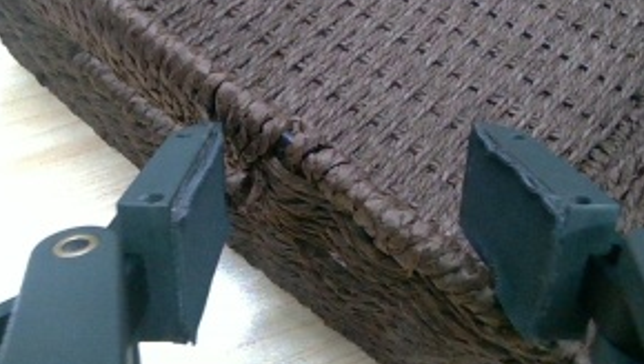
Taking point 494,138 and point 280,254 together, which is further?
point 280,254

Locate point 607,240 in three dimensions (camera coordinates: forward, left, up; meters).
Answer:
(0.075, -0.044, -0.009)

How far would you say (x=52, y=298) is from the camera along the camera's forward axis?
62 millimetres

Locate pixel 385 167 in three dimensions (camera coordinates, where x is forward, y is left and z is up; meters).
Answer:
(0.214, -0.028, 0.007)

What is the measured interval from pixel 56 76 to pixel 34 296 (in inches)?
6.64

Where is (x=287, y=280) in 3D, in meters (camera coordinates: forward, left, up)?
(0.187, 0.013, -0.038)

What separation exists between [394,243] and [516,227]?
0.88 inches

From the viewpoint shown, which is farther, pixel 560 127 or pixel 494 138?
pixel 560 127

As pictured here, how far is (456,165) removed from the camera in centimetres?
21.7

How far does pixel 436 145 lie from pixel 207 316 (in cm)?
12.3

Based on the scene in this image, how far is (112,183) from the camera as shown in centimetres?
20.9

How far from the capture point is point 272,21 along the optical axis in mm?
245

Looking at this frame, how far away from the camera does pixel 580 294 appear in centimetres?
7.8

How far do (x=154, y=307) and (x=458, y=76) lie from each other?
19.8 cm

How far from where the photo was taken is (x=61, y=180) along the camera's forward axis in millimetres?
207

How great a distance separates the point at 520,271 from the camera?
3.29 inches

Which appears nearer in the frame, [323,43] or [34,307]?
[34,307]

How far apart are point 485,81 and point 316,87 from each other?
8.3 cm

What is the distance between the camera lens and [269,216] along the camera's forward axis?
0.144 metres

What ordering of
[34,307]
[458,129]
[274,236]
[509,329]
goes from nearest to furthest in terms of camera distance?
[34,307] → [509,329] → [274,236] → [458,129]

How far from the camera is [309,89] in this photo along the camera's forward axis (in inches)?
8.97

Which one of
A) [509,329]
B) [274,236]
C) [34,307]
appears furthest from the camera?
[274,236]
